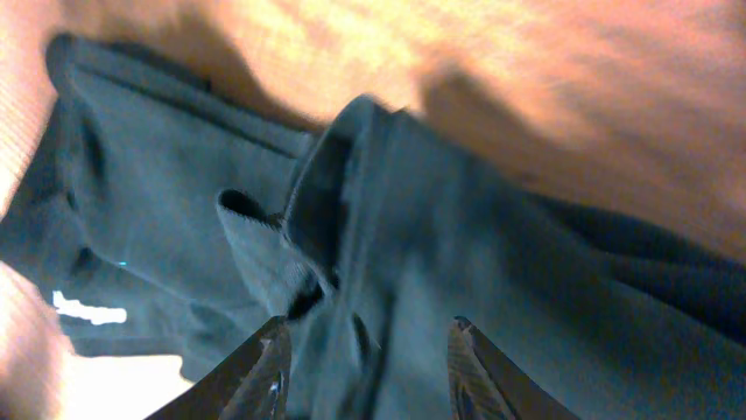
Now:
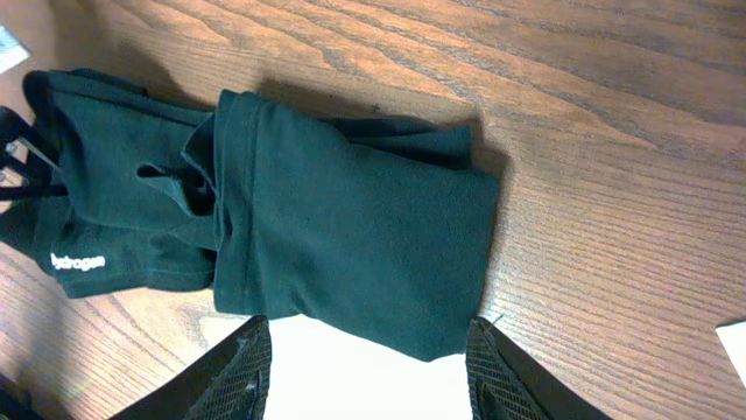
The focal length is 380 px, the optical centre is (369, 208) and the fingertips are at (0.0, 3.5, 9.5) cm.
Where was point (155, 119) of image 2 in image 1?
[220, 132]
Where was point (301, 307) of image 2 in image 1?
out of view
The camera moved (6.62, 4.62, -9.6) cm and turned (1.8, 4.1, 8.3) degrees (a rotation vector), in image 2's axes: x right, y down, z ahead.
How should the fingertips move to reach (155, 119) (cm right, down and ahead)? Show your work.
Match in image 1: (220, 132)
Lens distortion: small
Without the rotation = (220, 132) rotated by (-1.8, -4.1, -8.3) degrees = (180, 167)
Shift in y = 167 − 119 = 48 px
Pixels from centre = 167 − 208 = -41 px
Depth = (focal length × move down − pixels from centre × move ahead) / shift = (380 × 4.62 − (-41) × (-9.6)) / 48 = (1755.6 − 393.6) / 48 = 1362 / 48 = 28.4 cm
Right of the camera ≈ -16.1 cm
Down from the camera ≈ -6.7 cm
From the fingertips = (right, down, depth) − fingertips = (-16.1, -6.7, 28.4) − (0.0, 3.5, 9.5) = (-16.1, -10.2, 18.9) cm
Between the fingers? no
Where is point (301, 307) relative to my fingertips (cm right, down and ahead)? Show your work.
Match in image 1: out of view, so can't triangulate
Depth by eye ≈ 25.6 cm
Right of the camera = (x − centre x) × depth / focal length = (301 − 369) × 25.6 / 380 = -4.6 cm
Down from the camera = (y − centre y) × depth / focal length = (307 − 208) × 25.6 / 380 = 6.7 cm
From the fingertips = (right, down, depth) − fingertips = (-4.6, 6.7, 25.6) − (0.0, 3.5, 9.5) = (-4.6, 3.2, 16.1) cm
Between the fingers? no
